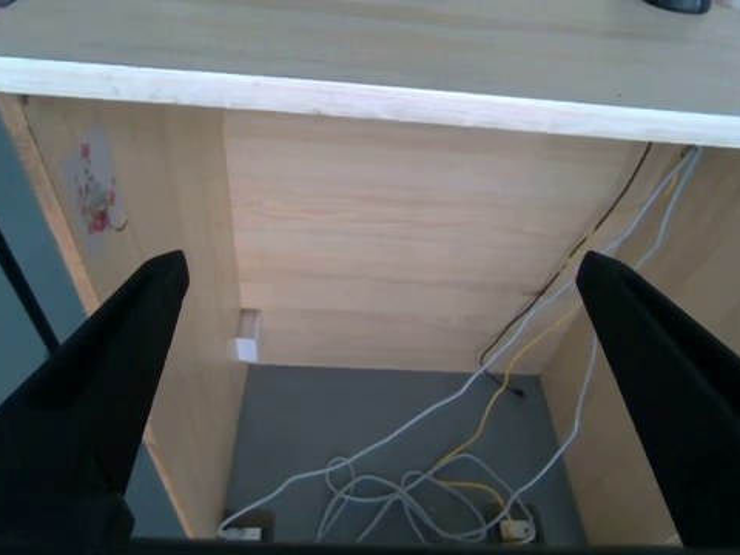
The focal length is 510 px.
The scene depth at the point at x=665, y=77 is 295 mm.
The distance of the point at x=370, y=444 from the point at x=407, y=290 is about 371 mm.
The scene depth at the point at x=370, y=444 is 1170 mm.
The scene depth at the point at x=407, y=290 is 1107 mm.
Straight-line distance, the point at x=187, y=87 to the point at x=42, y=102: 120 mm.
The z-distance from the camera to the point at x=478, y=417 is 1237 mm.
Between the point at x=372, y=141 and the point at x=42, y=102, the greater distance from the camera belongs to the point at x=372, y=141.
